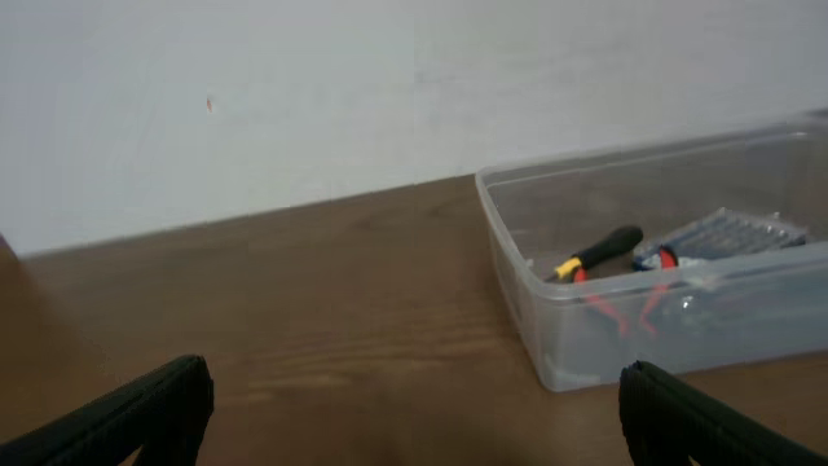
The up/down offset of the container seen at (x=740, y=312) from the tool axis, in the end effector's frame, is 7.1 centimeters down.
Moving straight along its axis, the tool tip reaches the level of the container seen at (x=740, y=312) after 12.1 centimeters.
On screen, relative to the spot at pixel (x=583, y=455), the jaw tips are higher.
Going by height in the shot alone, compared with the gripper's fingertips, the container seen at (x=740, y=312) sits higher.
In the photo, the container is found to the right of the gripper.
